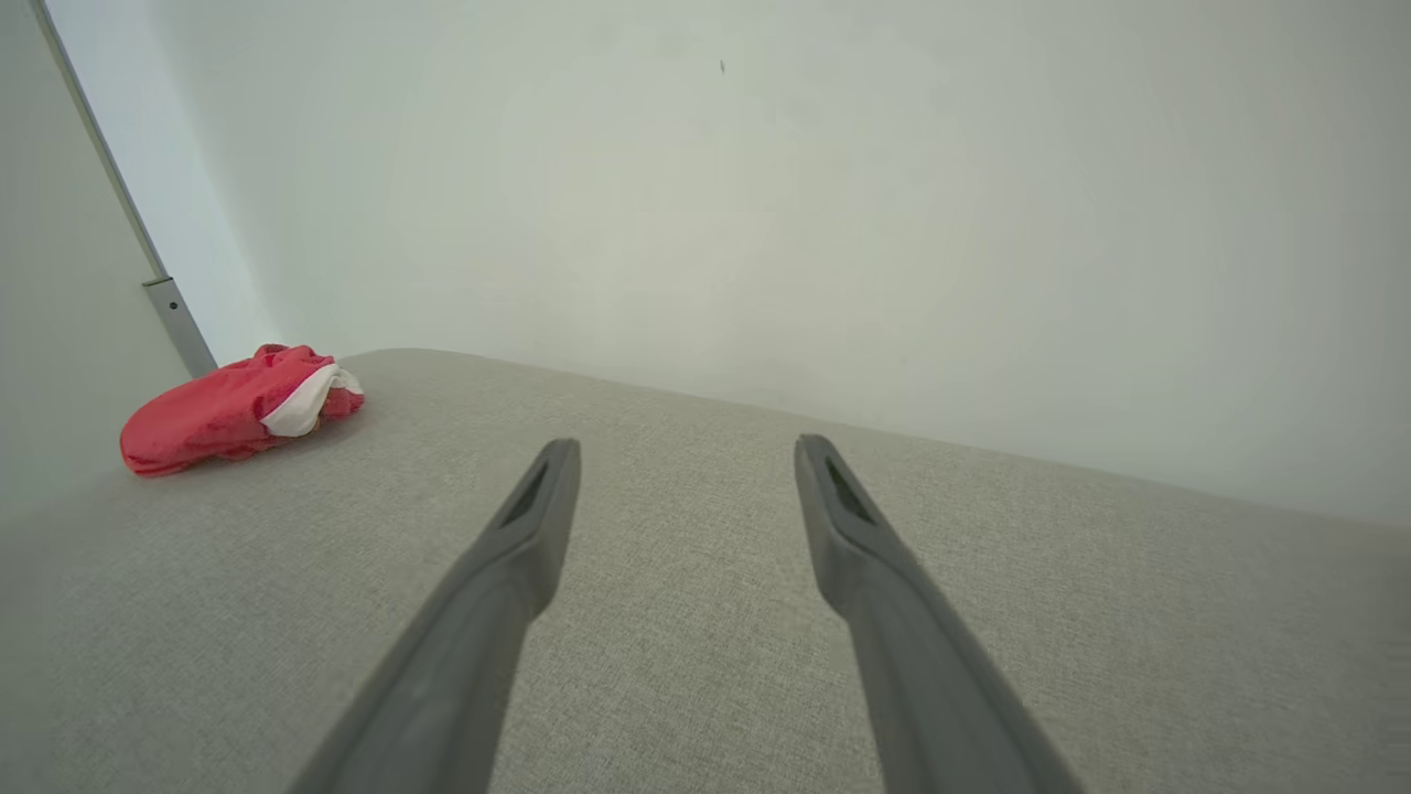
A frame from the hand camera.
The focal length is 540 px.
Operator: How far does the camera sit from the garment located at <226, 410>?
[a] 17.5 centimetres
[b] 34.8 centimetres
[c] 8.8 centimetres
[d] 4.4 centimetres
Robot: b
